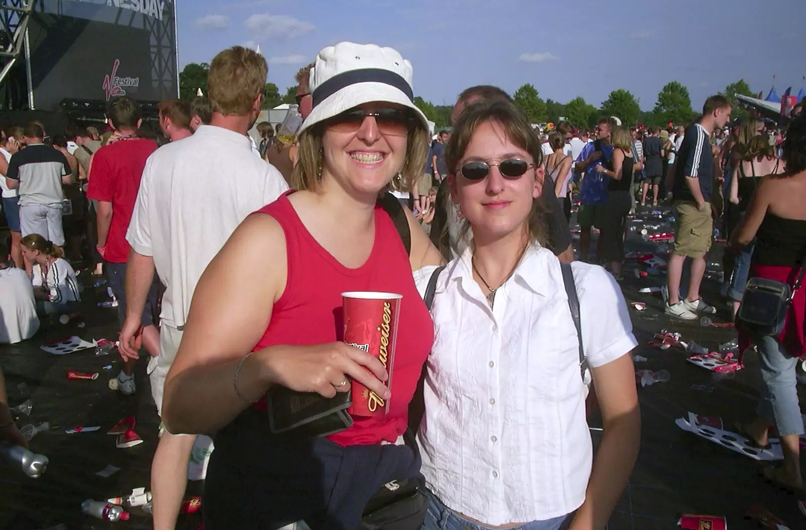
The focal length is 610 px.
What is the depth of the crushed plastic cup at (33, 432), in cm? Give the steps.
Edges: (23, 436), (48, 422)
Real size ≈ 21.4 cm
Size in the image = √((48 - 23)² + (436 - 422)²) = 29 px
Distance from the camera = focal length · real size / size in the image = 610 · 21.4 / 29 = 450.1 cm
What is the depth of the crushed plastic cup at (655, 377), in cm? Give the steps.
Edges: (636, 380), (669, 372)
Real size ≈ 30.4 cm
Size in the image = √((669 - 636)² + (380 - 372)²) = 34 px
Distance from the camera = focal length · real size / size in the image = 610 · 30.4 / 34 = 545.4 cm
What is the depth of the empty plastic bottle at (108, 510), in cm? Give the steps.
Edges: (81, 504), (129, 516)
Real size ≈ 28.5 cm
Size in the image = √((129 - 81)² + (516 - 504)²) = 49 px
Distance from the camera = focal length · real size / size in the image = 610 · 28.5 / 49 = 354.8 cm
